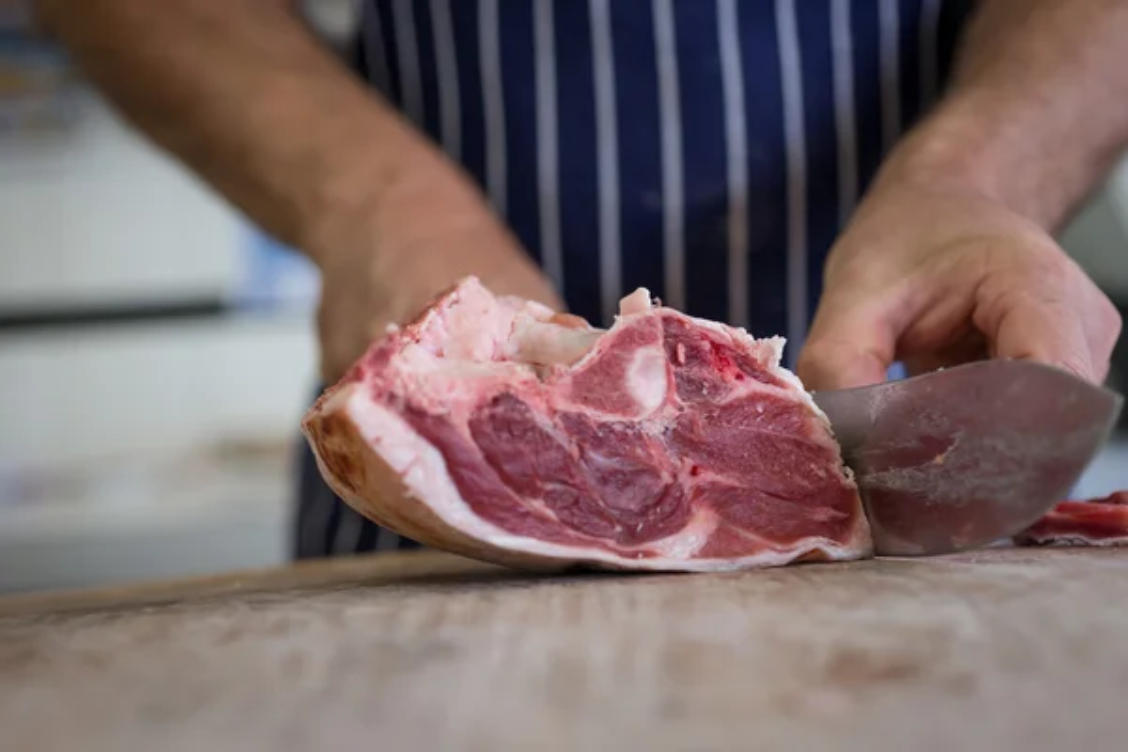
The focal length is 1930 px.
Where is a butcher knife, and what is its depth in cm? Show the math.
Position in the image: (967, 450)
Opposite edges: (854, 472), (1117, 416)
Span in pixels = sqrt((1117 - 854)**2 + (472 - 416)**2) = 269 px
Real span ~ 8.8 cm
Distance from the camera = focal length * real span / span in pixels = 1930 * 8.8 / 269 = 63.1 cm
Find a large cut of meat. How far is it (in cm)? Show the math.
Position in the image: (585, 442)
Opposite edges: (314, 408), (856, 487)
Span in pixels = sqrt((856 - 314)**2 + (487 - 408)**2) = 548 px
Real span ~ 18.4 cm
Distance from the camera = focal length * real span / span in pixels = 1930 * 18.4 / 548 = 64.8 cm
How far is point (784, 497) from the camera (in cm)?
66.2
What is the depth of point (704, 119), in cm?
95.5
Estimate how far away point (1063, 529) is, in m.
0.687
